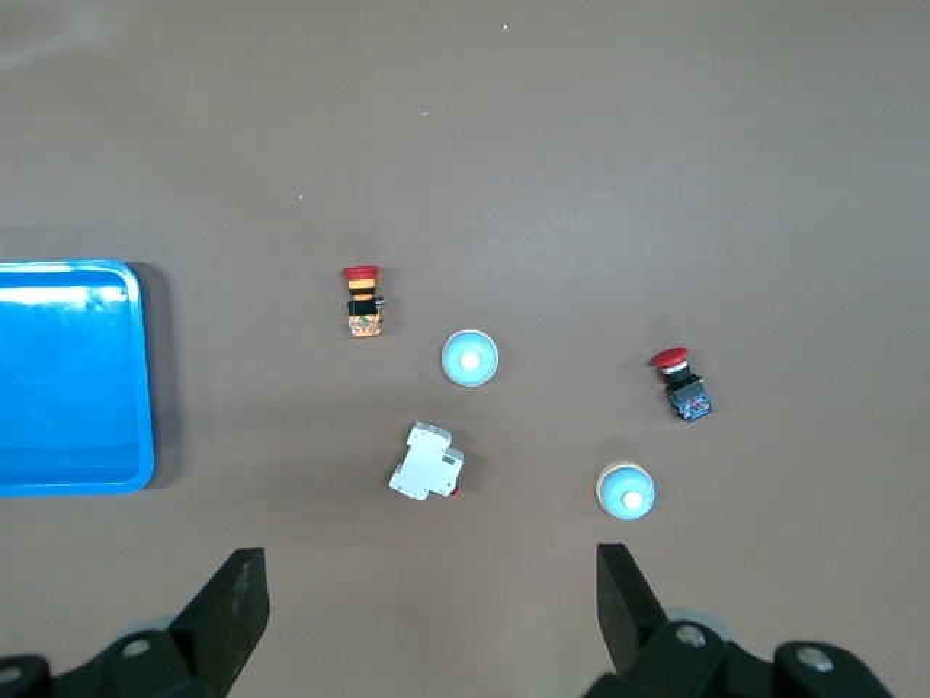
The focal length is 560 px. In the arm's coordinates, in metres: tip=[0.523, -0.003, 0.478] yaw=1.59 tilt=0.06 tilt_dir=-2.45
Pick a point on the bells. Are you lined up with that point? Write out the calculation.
Bells: at (471, 359)
Going straight down, the gripper lands at: (470, 378)
Error right in the image ~ 0.001 m
Error up in the image ~ 0.021 m
Image right, in the arm's axes = (cos(yaw), sin(yaw)) = (cos(1.59), sin(1.59)) = (-0.019, 1.000)
Image up, in the arm's axes = (-sin(yaw), cos(yaw)) = (-1.000, -0.019)
Move = error right * image right + error up * image up = 0.001 * (-0.019, 1.000) + 0.021 * (-1.000, -0.019) = (-0.021, 0.001) m
Target = tip + move = (0.523, -0.003) + (-0.021, 0.001) = (0.502, -0.002) m
Distance to move = sqrt((-0.021)**2 + 0.001**2) = 0.021 m
Lined up (within 0.02 m)? 0.021 >= 0.02, so no
